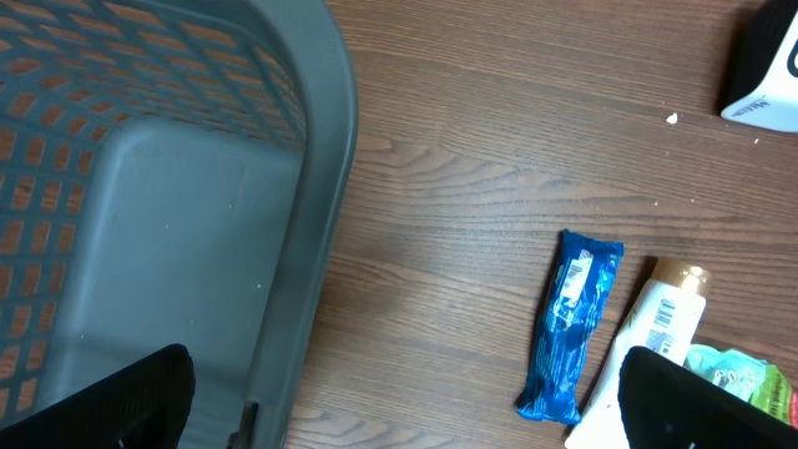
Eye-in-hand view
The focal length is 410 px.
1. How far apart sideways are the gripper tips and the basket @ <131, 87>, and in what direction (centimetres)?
Left: 21.3 cm.
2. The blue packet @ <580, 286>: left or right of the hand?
Right.
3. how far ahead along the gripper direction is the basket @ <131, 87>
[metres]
0.261 m.
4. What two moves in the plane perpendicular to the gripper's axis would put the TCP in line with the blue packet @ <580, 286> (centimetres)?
Right: 17.0 cm, down: 14.7 cm.
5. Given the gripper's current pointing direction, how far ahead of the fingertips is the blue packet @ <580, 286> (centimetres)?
24.8 cm.
